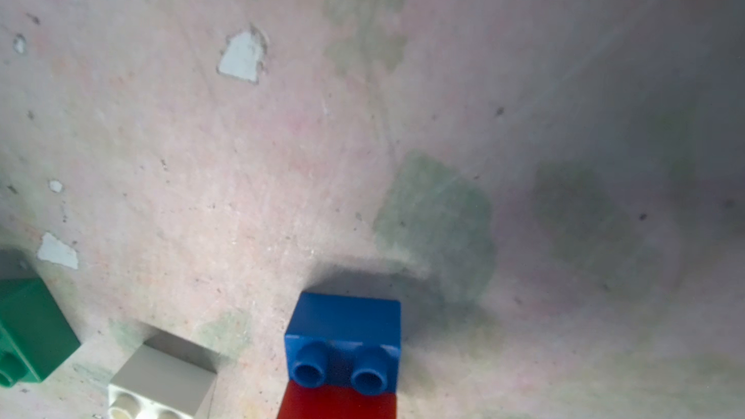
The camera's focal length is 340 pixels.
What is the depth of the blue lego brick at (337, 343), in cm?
9.2
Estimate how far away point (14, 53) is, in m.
0.091
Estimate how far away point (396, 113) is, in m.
0.081
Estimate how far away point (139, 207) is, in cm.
10.7
